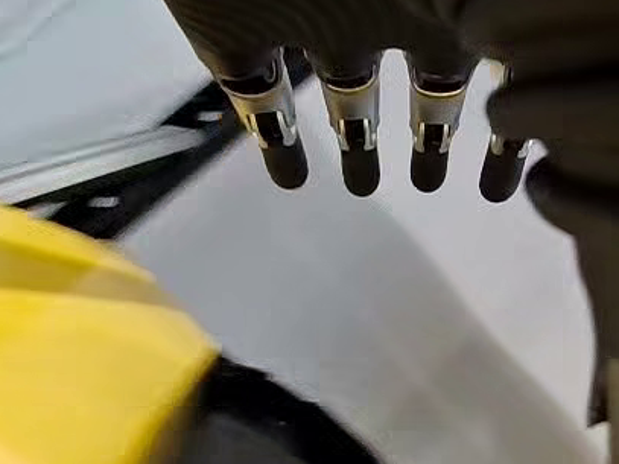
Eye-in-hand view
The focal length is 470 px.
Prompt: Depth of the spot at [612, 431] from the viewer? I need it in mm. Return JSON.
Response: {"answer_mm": 84}

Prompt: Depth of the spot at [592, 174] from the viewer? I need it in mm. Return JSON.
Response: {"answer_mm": 61}

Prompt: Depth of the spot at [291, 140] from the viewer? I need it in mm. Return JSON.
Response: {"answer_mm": 170}

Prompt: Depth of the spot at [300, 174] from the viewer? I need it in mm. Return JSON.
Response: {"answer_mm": 187}

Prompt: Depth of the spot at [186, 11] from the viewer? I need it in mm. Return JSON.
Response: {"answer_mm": 100}

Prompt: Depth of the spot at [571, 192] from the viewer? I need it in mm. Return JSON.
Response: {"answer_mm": 65}

